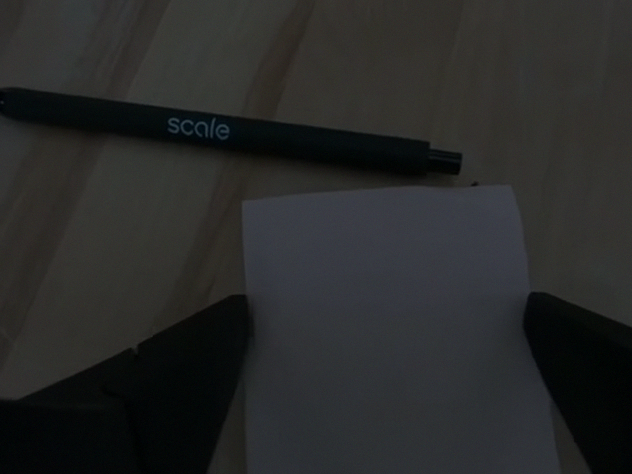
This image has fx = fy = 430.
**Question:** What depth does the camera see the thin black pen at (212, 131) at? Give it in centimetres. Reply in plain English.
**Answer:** Depth: 11.0 cm.

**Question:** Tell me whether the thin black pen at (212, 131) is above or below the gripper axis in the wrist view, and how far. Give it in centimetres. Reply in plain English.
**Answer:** Shift 4.3 cm up to line up.

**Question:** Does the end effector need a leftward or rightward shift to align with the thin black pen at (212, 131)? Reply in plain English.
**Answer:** Hmm, left.

